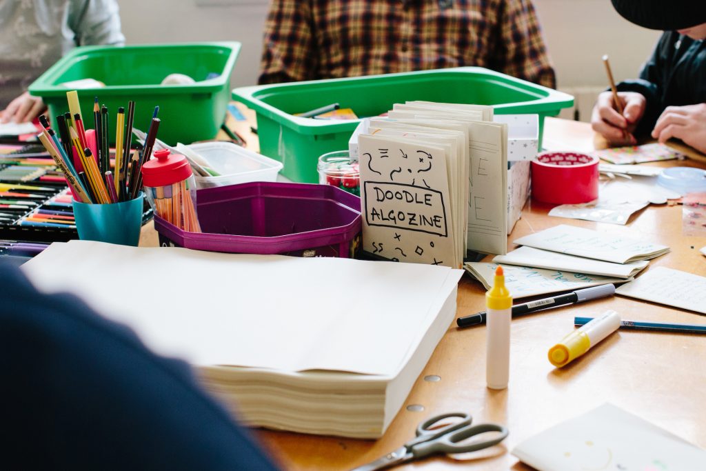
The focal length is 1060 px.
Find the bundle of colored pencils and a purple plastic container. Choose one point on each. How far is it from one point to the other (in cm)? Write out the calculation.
Bundle of colored pencils: pixel (98, 153), depth ≈ 98.8 cm
Purple plastic container: pixel (271, 221), depth ≈ 102.3 cm
Difference across the image ≈ 17.1 cm
Depth difference = 102.3 − 98.8 = 3.5 cm
Total distance = √(difference across the image² + depth difference²) = √(17.1² + 3.5²) = 17.5 cm
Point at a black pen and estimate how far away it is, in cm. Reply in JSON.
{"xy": [545, 303], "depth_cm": 90.8}
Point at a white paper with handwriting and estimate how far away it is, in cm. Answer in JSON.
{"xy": [535, 278], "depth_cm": 96.3}
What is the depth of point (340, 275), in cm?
89.1
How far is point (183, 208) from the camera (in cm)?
96.1
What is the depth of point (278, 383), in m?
0.765
